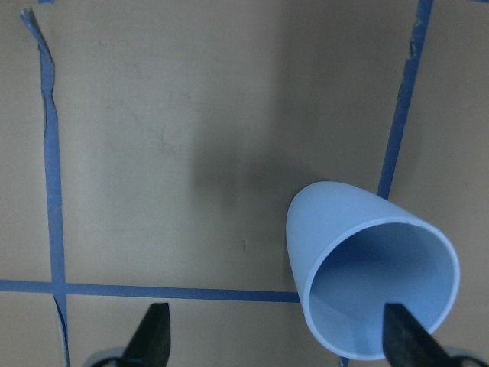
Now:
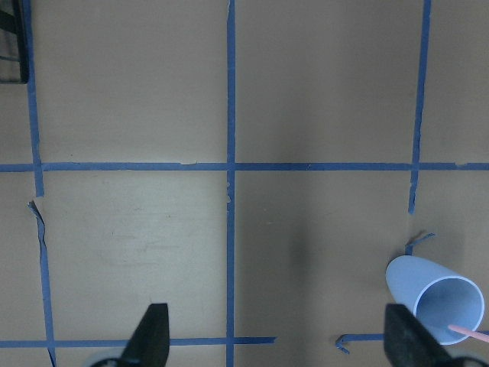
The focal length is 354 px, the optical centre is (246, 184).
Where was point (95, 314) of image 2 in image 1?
[143, 244]
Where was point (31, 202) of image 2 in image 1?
[29, 11]
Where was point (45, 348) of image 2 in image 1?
[51, 294]
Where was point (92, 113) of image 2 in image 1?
out of view
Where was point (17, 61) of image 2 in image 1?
out of view
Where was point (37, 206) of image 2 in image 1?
[41, 22]
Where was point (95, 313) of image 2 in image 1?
[143, 242]
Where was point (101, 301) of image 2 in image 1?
[154, 223]
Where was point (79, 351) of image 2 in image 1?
[110, 303]
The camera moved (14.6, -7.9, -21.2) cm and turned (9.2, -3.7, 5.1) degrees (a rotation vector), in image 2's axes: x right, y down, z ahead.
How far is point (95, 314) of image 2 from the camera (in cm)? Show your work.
In image 1: (143, 244)
Lens distortion: small
Corrected for the turn = (143, 244) rotated by (-9.2, 3.7, -5.1) degrees = (172, 311)
Disparity in x = 172 - 95 = 77 px
Pixels from centre = 172 - 246 = -74 px
Depth = (focal length × move right - pixels from centre × move ahead) / disparity = (354 × 14.6 - (-74) × (-21.2)) / 77 = (5168.4 - 1568.8) / 77 = 3599.6 / 77 = 46.7 cm
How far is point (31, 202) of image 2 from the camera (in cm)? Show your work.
In image 1: (29, 11)
Lens distortion: small
Corrected for the turn = (29, 11) rotated by (-9.2, 3.7, -5.1) degrees = (60, 98)
Disparity in y = 98 - 202 = -104 px
Pixels from centre = 98 - 184 = -86 px
Depth = (focal length × move down - pixels from centre × move ahead) / disparity = (354 × (-7.9) - (-86) × (-21.2)) / (-104) = (-2796.6 - 1823.2) / (-104) = -4619.8 / (-104) = 44.4 cm
